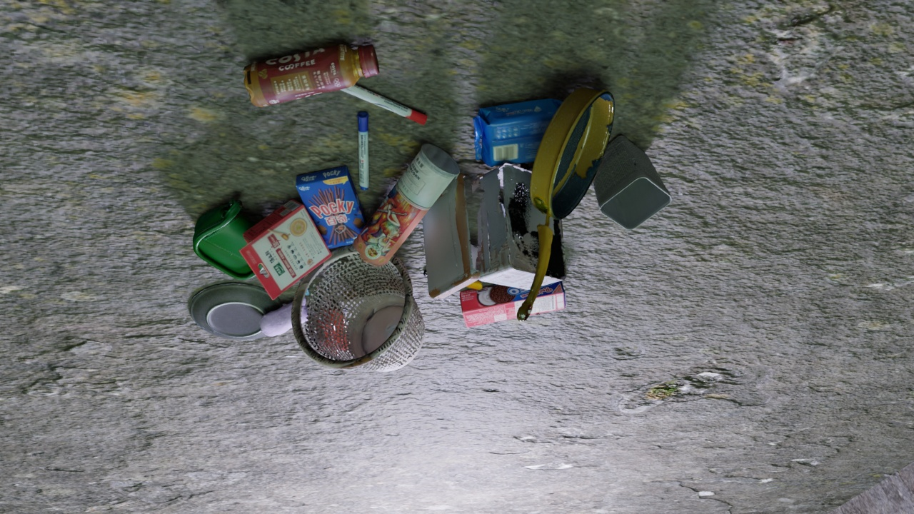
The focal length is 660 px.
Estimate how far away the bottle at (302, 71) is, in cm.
87.9
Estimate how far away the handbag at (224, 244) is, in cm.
109.5
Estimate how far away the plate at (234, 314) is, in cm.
127.6
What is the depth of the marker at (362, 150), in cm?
101.6
